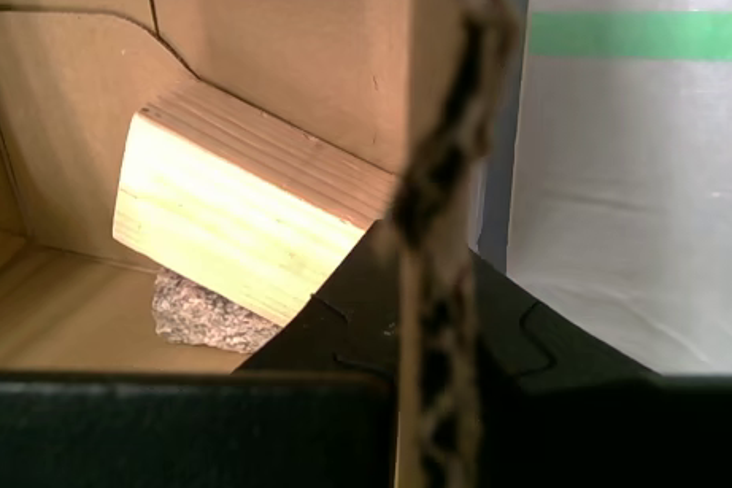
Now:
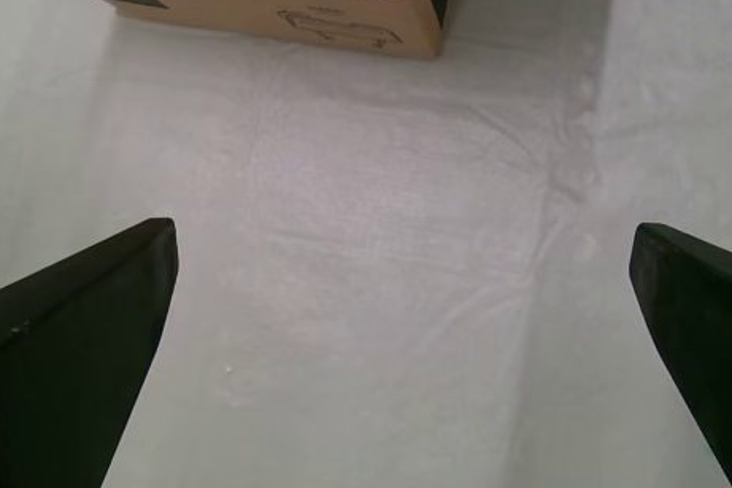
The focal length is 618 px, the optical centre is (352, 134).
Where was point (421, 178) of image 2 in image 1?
hidden
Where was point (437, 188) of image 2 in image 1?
hidden
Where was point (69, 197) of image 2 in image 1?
hidden
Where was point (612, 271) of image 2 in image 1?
out of view
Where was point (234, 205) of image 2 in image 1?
hidden
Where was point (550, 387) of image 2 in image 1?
out of view
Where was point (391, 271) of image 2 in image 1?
out of view
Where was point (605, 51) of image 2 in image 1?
out of view
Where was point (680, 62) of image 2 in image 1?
out of view
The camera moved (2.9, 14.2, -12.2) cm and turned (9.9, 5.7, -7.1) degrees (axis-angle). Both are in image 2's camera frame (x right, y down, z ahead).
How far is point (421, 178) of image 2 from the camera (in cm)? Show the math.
Same point in image 1: hidden, so can't triangulate
Depth ~ 35.9 cm
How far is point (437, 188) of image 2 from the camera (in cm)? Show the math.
Same point in image 1: hidden, so can't triangulate
Depth ~ 35.6 cm
